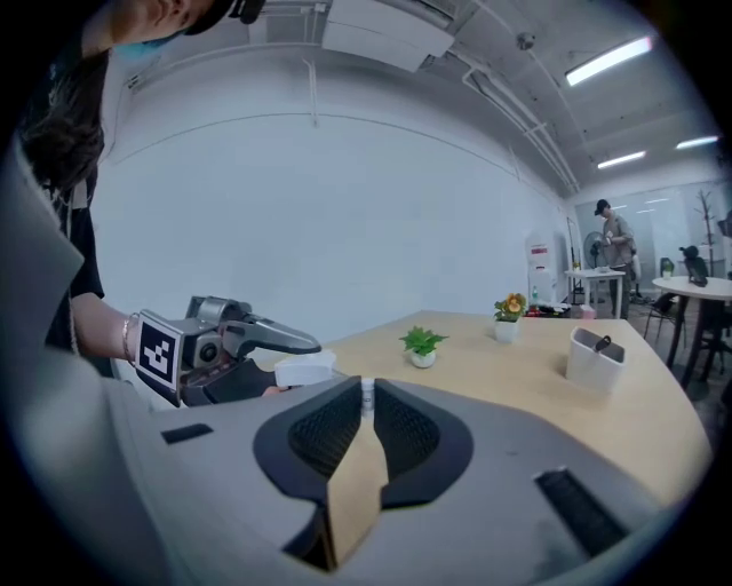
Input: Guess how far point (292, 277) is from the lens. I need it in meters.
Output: Depth: 0.874 m.
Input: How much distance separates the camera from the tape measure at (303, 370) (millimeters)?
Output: Somewhere near 142 mm.
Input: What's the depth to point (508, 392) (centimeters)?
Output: Roughly 24.6 cm.
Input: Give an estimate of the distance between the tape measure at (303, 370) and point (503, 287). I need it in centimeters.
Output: Around 199.7 cm, point to point.
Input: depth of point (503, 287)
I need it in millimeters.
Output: About 1496 mm from the camera.
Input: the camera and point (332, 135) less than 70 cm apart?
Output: No.
